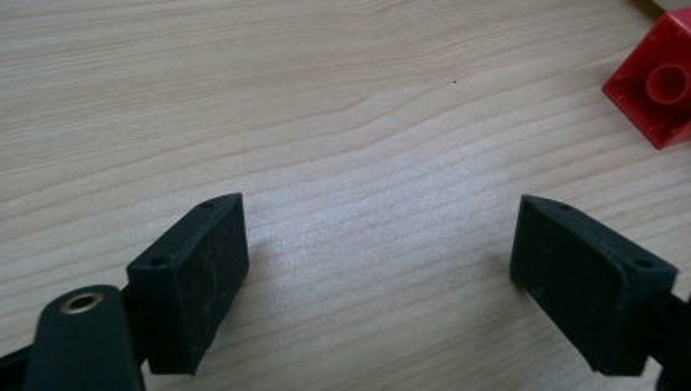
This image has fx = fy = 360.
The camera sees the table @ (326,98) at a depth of 5.3 inches.
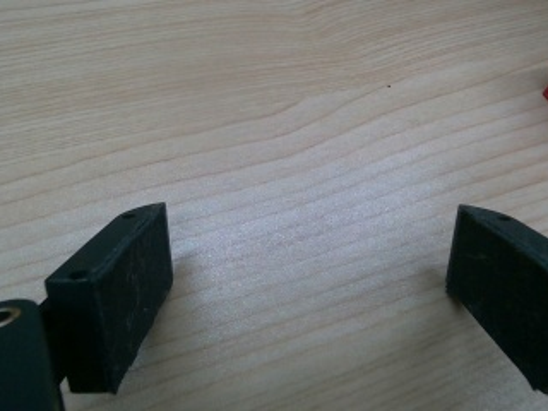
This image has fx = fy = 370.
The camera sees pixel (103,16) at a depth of 6.2 inches.
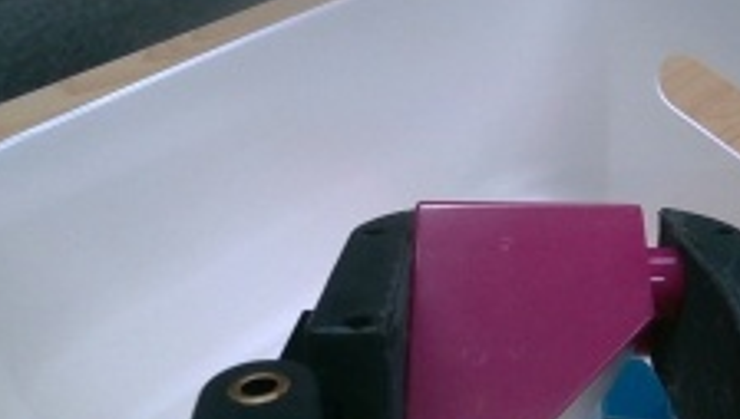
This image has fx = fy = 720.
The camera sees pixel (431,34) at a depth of 9.9 inches.
